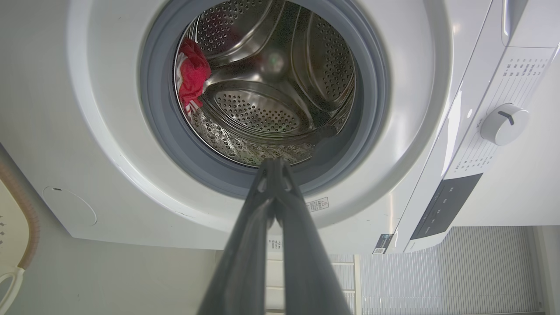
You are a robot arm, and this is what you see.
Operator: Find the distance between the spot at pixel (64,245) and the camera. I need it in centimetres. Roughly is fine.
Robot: 49
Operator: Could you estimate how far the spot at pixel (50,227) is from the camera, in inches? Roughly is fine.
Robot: 18
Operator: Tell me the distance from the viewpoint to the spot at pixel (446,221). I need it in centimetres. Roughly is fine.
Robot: 41
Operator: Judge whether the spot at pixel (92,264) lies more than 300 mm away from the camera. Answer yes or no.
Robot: Yes.
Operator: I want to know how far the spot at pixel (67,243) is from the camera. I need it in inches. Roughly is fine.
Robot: 20
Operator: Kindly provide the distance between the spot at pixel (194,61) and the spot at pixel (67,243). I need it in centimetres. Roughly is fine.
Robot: 54
